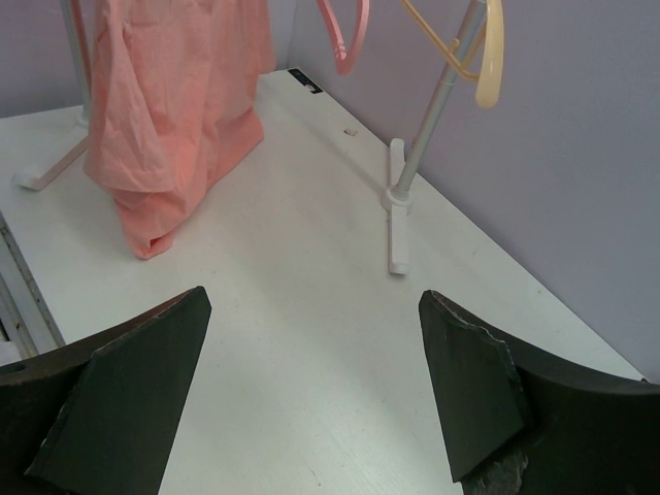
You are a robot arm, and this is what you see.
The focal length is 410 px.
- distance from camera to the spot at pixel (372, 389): 54 centimetres
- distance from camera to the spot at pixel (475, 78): 42 centimetres
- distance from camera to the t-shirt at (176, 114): 52 centimetres
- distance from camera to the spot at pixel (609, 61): 55 centimetres
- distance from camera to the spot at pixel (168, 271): 58 centimetres
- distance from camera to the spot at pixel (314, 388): 52 centimetres
